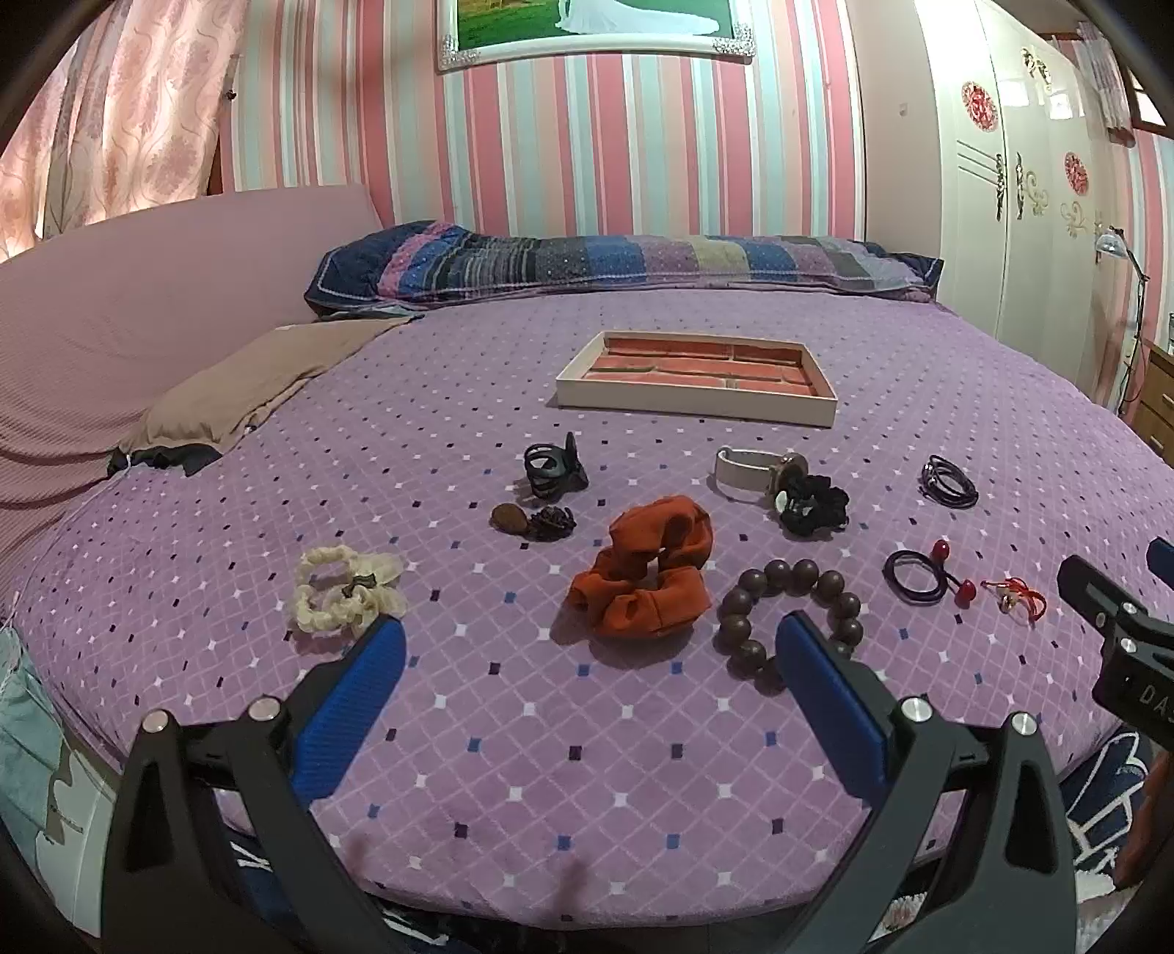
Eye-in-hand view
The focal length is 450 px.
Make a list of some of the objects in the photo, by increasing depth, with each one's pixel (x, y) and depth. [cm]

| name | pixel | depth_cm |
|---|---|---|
| brown bead bracelet | [750, 657] | 23.1 |
| cream scrunchie | [356, 606] | 25.6 |
| orange fabric scrunchie | [675, 531] | 25.7 |
| black hair tie | [942, 481] | 32.8 |
| black scrunchie | [814, 504] | 33.4 |
| black hair tie | [552, 470] | 36.3 |
| shallow white box | [684, 367] | 63.8 |
| striped folded blanket | [427, 263] | 130.4 |

